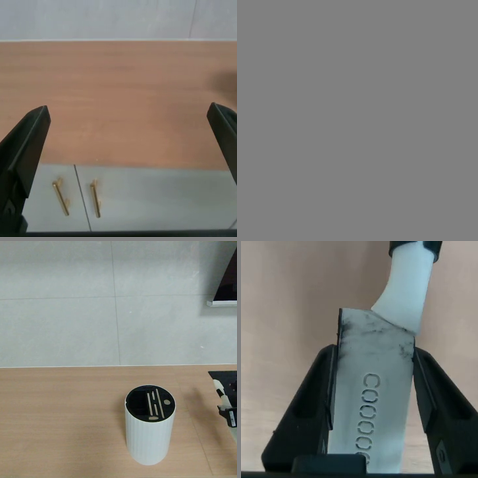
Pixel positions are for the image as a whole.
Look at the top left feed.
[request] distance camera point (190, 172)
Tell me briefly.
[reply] 389 millimetres, roughly.
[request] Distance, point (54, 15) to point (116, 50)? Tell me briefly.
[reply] I'd say 273 millimetres.
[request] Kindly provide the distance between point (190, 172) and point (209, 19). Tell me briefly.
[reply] I'd say 643 millimetres.
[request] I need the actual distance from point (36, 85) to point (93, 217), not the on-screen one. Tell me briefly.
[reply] Roughly 398 millimetres in a straight line.
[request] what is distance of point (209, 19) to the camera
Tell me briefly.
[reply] Approximately 787 millimetres.
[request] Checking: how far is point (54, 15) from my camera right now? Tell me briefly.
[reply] The camera is 800 millimetres from point (54, 15).
